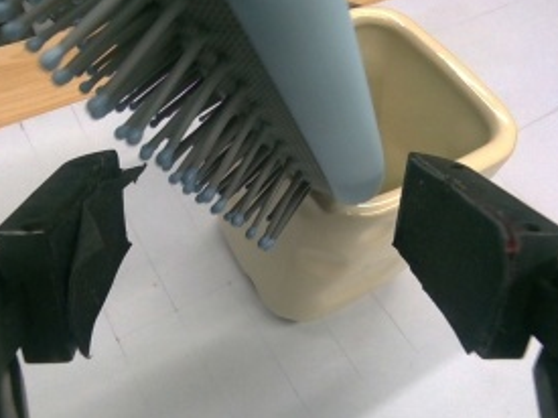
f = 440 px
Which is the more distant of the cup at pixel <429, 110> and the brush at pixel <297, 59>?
The cup is the farther one.
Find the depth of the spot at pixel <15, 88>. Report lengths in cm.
About 28.9 cm.
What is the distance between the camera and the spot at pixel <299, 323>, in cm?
It's roughly 21.6 cm from the lens.
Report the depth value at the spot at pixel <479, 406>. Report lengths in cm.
20.9 cm, roughly.
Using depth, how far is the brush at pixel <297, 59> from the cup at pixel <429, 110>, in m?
The distance is about 0.123 m.
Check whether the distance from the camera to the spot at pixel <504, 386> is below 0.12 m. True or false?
false
